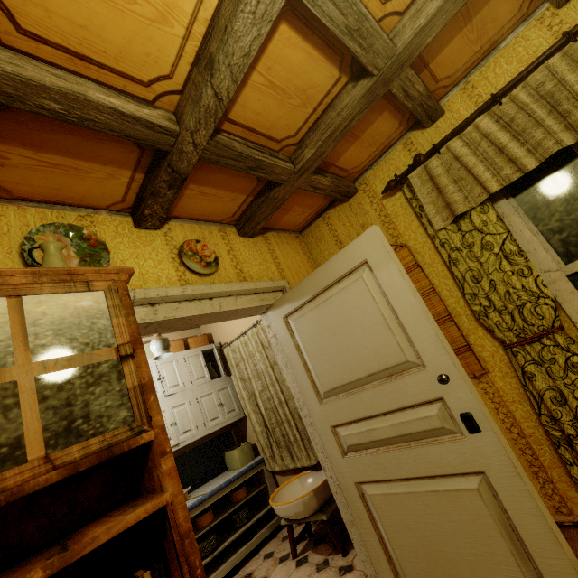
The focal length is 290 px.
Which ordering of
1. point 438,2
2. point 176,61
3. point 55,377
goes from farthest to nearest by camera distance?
point 438,2, point 176,61, point 55,377

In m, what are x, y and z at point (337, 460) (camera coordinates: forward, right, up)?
(1.99, 0.33, -1.18)

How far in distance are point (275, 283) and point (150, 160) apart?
4.04ft

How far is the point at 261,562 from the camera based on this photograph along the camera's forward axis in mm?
3008

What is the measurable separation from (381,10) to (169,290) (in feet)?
6.04

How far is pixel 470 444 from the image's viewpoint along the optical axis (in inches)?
56.1

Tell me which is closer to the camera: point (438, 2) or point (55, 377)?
point (55, 377)

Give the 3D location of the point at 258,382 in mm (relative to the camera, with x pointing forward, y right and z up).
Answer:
(3676, -385, -1189)

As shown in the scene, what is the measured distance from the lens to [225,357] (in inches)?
163

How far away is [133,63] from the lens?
47.3 inches

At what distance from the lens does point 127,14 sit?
106cm

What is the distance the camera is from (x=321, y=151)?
197 centimetres

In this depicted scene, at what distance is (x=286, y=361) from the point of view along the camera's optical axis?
7.55 ft

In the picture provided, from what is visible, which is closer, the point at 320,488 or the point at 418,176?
the point at 418,176

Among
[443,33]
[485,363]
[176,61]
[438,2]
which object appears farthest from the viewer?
[485,363]

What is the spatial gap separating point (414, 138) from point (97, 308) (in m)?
2.47

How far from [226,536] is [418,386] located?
3164 mm

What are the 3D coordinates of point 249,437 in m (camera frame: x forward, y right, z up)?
(4.08, -0.55, -2.10)

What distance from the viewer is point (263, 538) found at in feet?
10.8

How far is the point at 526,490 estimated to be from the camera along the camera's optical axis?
129 cm

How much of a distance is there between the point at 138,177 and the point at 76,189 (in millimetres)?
330

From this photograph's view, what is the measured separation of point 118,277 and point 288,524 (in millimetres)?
2940

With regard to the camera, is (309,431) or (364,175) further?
(364,175)
